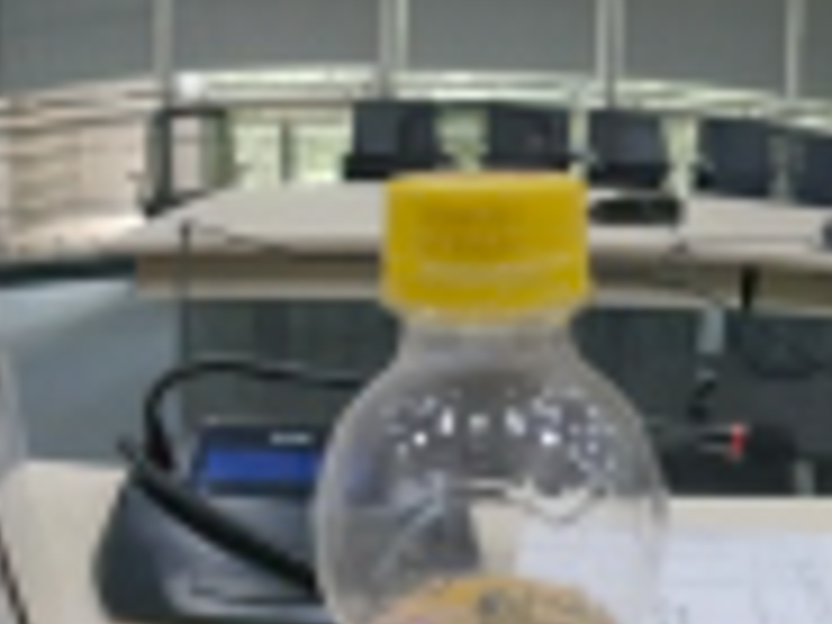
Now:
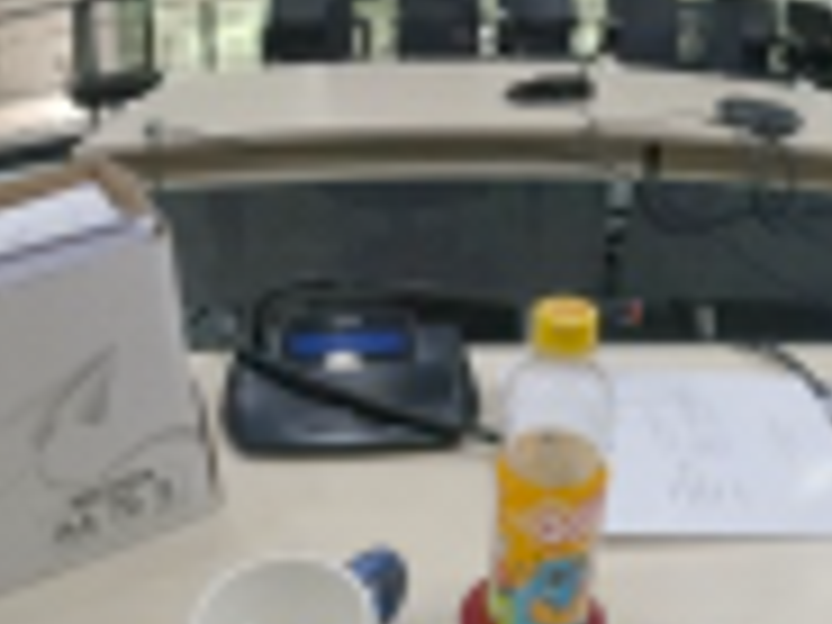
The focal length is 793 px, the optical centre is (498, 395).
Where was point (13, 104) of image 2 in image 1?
[91, 215]
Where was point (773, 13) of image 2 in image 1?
out of view
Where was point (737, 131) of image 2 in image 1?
out of view
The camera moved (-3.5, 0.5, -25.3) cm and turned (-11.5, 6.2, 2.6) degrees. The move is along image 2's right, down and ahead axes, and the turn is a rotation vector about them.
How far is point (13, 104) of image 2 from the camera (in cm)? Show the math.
Match in image 1: (91, 215)
Lens distortion: too large to triangulate
Depth by eye ≈ 416.9 cm
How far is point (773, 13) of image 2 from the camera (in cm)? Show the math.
Match in image 1: out of view, so can't triangulate
Depth by eye ≈ 508.1 cm
